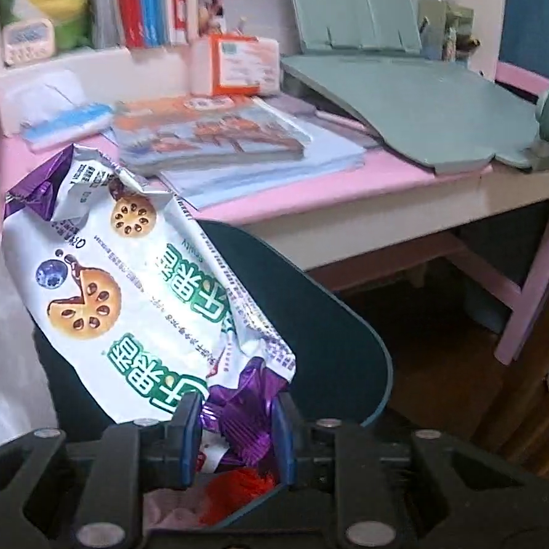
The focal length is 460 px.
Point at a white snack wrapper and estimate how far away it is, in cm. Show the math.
Position in the image: (122, 280)
Edge pixels: (60, 353), (210, 243)
Span in the image = √((210 - 60)² + (353 - 243)²) = 186 px
Physical span ≈ 7.6 cm
Depth = focal length × physical span / span in the image = 460 × 7.6 / 186 = 18.8 cm
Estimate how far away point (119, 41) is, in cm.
56.8
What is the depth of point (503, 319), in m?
1.19
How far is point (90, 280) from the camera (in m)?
0.19
